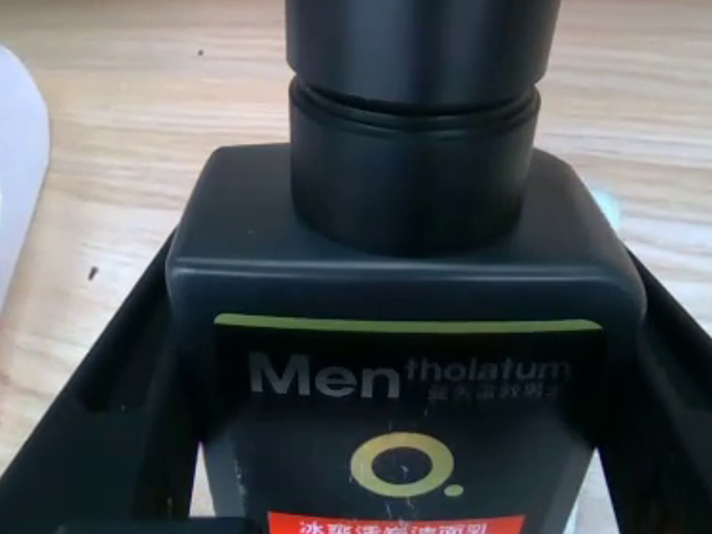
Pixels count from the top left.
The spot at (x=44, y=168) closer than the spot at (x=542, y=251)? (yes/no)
No.

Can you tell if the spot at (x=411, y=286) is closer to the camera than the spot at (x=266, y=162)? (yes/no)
Yes.

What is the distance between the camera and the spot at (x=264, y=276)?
8.2 centimetres.

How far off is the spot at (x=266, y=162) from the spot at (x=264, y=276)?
3.1 centimetres.

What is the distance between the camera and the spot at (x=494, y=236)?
8.6 centimetres.

